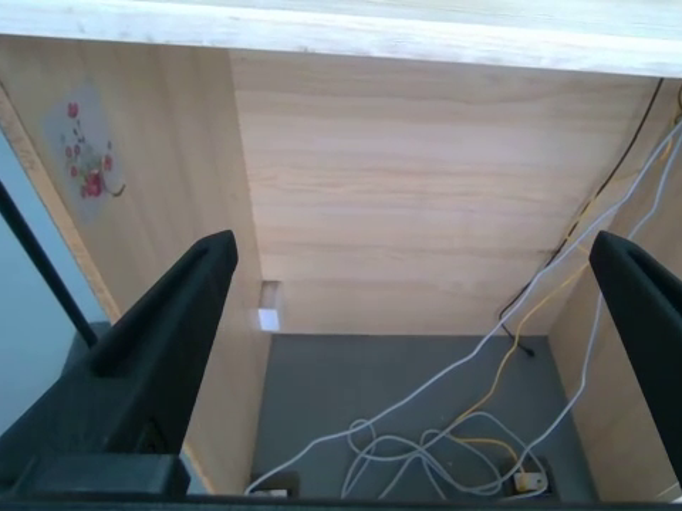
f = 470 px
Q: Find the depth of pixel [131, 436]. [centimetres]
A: 7.9 cm from the camera.
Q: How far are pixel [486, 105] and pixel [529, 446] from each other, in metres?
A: ~0.694 m
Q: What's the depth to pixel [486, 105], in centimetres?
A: Depth: 70.2 cm.
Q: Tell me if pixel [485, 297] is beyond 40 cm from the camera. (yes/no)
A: Yes.
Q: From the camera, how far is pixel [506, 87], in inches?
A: 26.9 in from the camera.
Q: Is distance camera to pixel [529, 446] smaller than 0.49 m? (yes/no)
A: No.
